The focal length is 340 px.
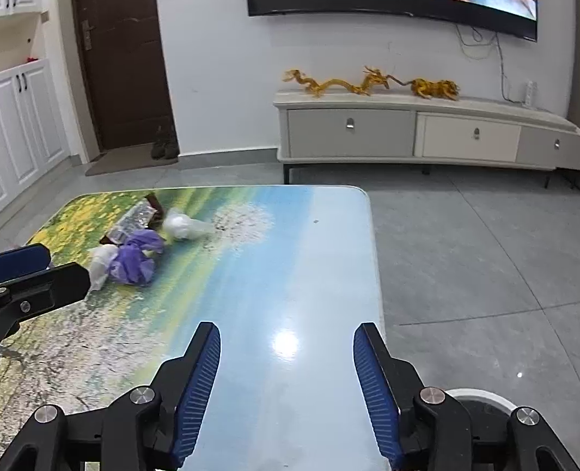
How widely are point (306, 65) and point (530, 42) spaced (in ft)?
4.382

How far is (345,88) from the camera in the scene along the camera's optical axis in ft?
4.998

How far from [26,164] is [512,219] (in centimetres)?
288.9

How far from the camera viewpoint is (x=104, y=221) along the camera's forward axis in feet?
1.658

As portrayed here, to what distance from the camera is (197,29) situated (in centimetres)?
144.1

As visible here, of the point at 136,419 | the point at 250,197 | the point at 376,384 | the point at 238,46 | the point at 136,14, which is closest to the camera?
the point at 136,419

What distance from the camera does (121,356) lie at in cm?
28.1

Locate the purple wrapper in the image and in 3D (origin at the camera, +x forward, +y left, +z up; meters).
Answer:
(138, 257), at (0.357, 0.173, -0.025)

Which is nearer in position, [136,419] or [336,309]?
[136,419]

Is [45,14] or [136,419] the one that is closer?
[136,419]

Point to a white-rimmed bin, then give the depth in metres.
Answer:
(486, 398), 0.399 metres

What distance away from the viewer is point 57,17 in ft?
5.337

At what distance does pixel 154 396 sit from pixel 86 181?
7.761ft

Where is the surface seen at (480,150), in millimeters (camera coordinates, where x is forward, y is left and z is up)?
(1447, -945, 431)

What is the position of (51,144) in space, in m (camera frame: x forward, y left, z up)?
(2.017, 1.806, 0.710)

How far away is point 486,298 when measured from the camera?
2.980 feet

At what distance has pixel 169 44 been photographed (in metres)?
1.489

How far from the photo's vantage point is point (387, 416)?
0.076 m

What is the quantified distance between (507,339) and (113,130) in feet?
9.346

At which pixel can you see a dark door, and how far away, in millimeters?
(122, 37), 1958 millimeters
